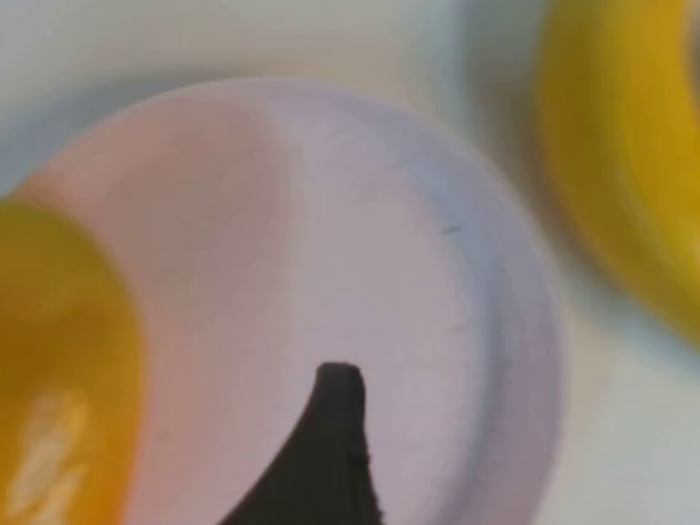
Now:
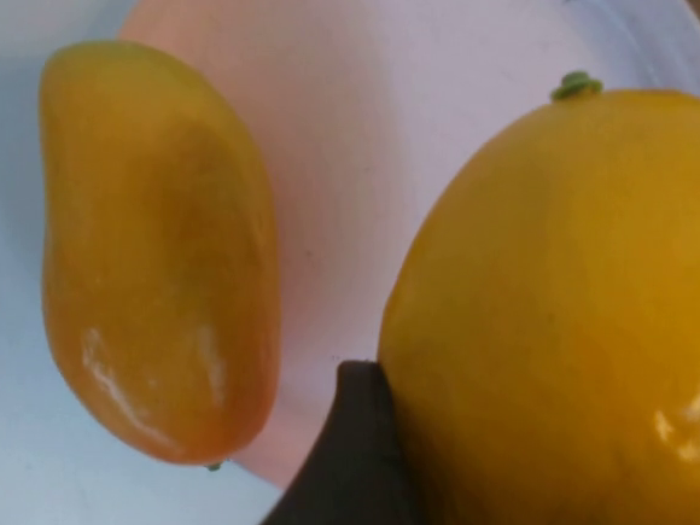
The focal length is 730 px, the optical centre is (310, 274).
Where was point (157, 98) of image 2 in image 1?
[49, 269]
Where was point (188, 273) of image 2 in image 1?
[57, 459]
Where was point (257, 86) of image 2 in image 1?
[134, 248]
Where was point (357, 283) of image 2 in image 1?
[210, 453]
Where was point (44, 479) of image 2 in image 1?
out of view
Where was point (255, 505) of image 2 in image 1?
out of view
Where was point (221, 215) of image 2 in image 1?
[101, 397]
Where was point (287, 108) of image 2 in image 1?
[162, 274]
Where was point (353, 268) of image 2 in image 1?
[207, 438]
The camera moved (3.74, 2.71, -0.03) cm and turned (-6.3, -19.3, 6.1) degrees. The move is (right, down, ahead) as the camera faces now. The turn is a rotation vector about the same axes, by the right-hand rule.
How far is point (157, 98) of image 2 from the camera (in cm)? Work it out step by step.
In image 1: (49, 269)
Lens distortion: small
Corrected for the turn = (49, 269) rotated by (6.3, 19.3, -6.1) degrees = (301, 204)
Shift in x = 301 − 157 = 144 px
Pixels from centre = 301 − 310 = -9 px
Depth = (focal length × move right − pixels from centre × move ahead) ÷ shift = (730 × 3.74 − (-9) × (-0.03)) ÷ 144 = (2730.2 − 0.27) ÷ 144 = 2729.93 ÷ 144 = 19.0 cm
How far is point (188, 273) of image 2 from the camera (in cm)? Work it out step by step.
In image 1: (57, 459)
Lens distortion: small
Corrected for the turn = (57, 459) rotated by (6.3, 19.3, -6.1) degrees = (330, 379)
Shift in x = 330 − 188 = 142 px
Pixels from centre = 330 − 310 = 20 px
Depth = (focal length × move right − pixels from centre × move ahead) ÷ shift = (730 × 3.74 − 20 × (-0.03)) ÷ 142 = (2730.2 − (-0.6)) ÷ 142 = 2730.8 ÷ 142 = 19.2 cm
